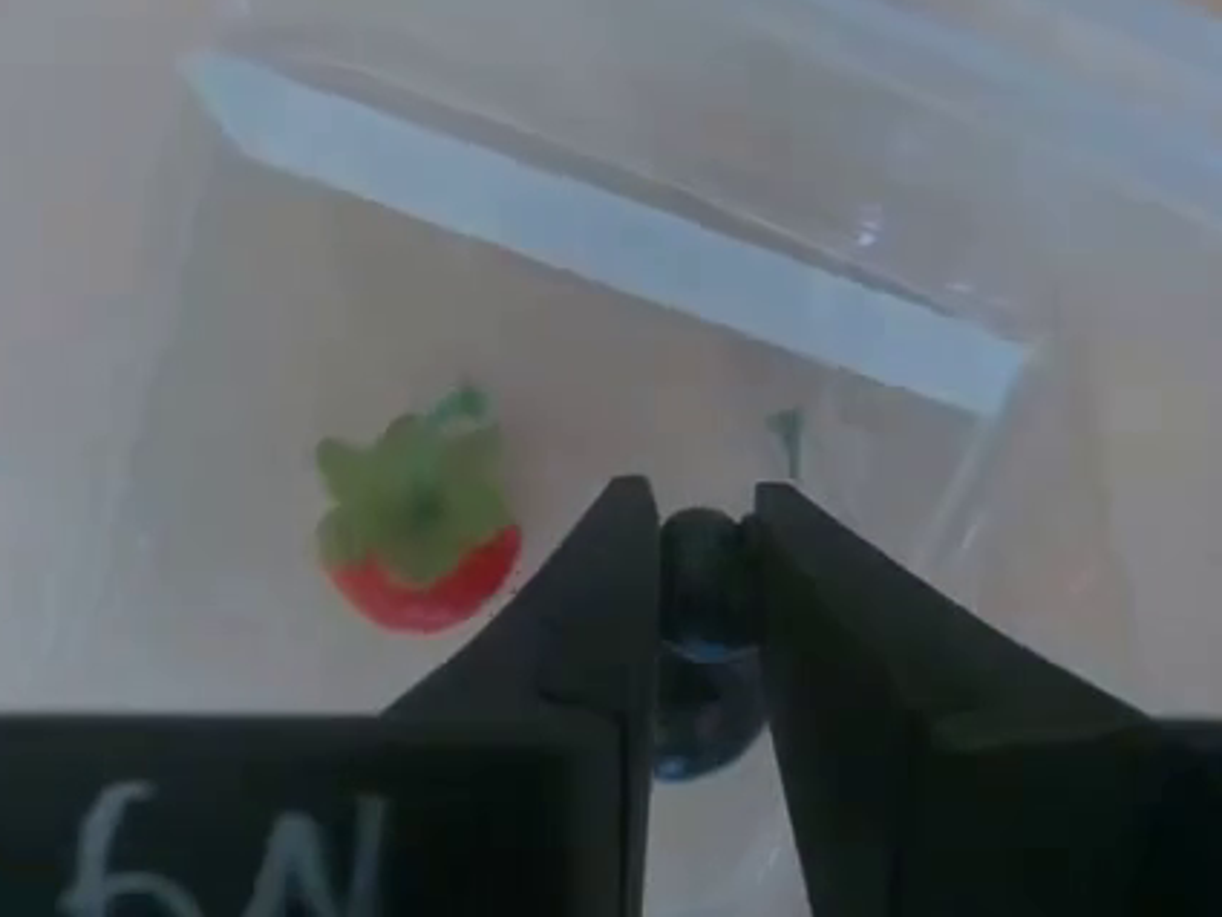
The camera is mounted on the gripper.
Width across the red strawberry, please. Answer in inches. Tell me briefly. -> For the red strawberry, the width is 1.2 inches.
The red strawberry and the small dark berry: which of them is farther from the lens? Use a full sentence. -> Between the small dark berry and the red strawberry, the one that lies farther from the camera is the red strawberry.
